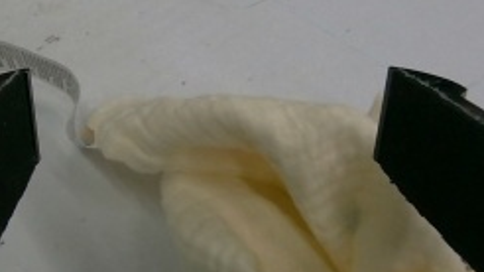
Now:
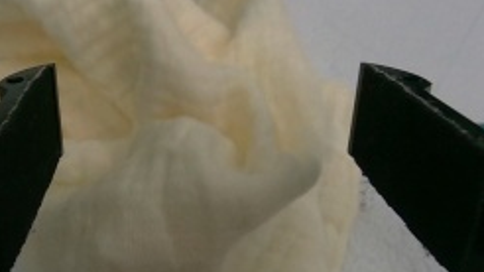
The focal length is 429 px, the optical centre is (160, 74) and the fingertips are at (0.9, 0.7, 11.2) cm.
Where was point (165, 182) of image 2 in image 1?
out of view
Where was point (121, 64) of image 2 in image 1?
[341, 208]
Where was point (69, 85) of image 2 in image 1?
[259, 211]
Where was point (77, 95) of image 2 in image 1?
[268, 223]
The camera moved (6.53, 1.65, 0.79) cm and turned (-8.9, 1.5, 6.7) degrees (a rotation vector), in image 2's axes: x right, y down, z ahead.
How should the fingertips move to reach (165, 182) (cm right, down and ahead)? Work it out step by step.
Same point in image 1: out of view, so can't triangulate
Estimated depth: about 9.5 cm
Right of the camera = (x - centre x) * depth / focal length = (165 - 160) * 9.5 / 429 = 0.1 cm
Down from the camera = (y - centre y) * depth / focal length = (182 - 74) * 9.5 / 429 = 2.4 cm
From the fingertips = (right, down, depth) - fingertips = (0.1, 2.4, 9.5) - (0.9, 0.7, 11.2) = (-0.8, 1.7, -1.7) cm
Would closing now pinch that exact spot? maybe
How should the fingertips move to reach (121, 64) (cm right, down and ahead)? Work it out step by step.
Same point in image 1: (341, 208)
Lens distortion: small
With the camera's turn undone = (341, 208) rotated by (8.9, -1.5, -6.7) degrees = (332, 117)
Parallax in x = 332 - 121 = 211 px
Pixels from centre = 332 - 160 = 172 px
Depth = (focal length * move right - pixels from centre * move ahead) / parallax = (429 * 6.53 - 172 * 0.79) / 211 = (2801.37 - 135.88) / 211 = 2665.49 / 211 = 12.6 cm
Right of the camera = (x - centre x) * depth / focal length = (121 - 160) * 12.6 / 429 = -1.1 cm
Down from the camera = (y - centre y) * depth / focal length = (64 - 74) * 12.6 / 429 = -0.3 cm
From the fingertips = (right, down, depth) - fingertips = (-1.1, -0.3, 12.6) - (0.9, 0.7, 11.2) = (-2.0, -1.0, 1.4) cm
Would closing now pinch that exact spot? no
